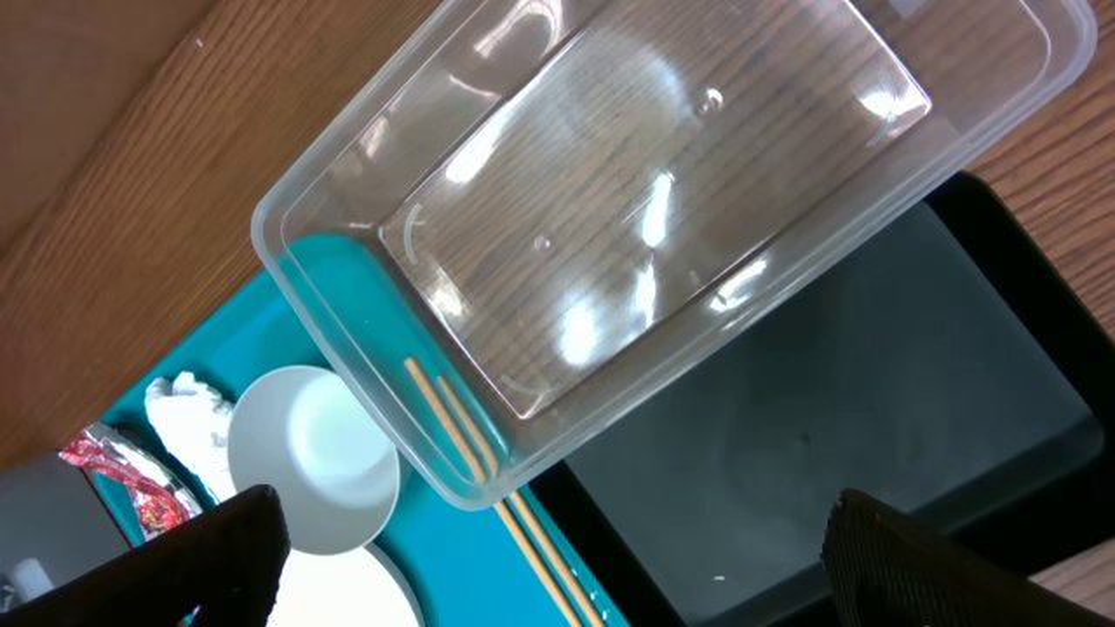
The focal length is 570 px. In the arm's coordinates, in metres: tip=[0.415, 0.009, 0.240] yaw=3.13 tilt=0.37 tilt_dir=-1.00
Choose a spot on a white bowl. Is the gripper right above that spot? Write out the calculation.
White bowl: pixel (310, 446)
Where the gripper would land: (642, 322)
Offset right in the image: about -0.217 m
Offset up in the image: about -0.092 m
Image right, in the arm's axes = (cos(yaw), sin(yaw)) = (cos(3.13), sin(3.13)) = (-1.000, 0.012)
Image up, in the arm's axes = (-sin(yaw), cos(yaw)) = (-0.012, -1.000)
Move = offset right * image right + offset up * image up = -0.217 * (-1.000, 0.012) + (-0.092) * (-0.012, -1.000) = (0.218, 0.089) m
New position = tip + move = (0.415, 0.009) + (0.218, 0.089) = (0.633, 0.098) m
Distance to move = sqrt(0.218^2 + 0.089^2) = 0.235 m
Lined up (within 0.02 m)? 0.235 >= 0.02, so no
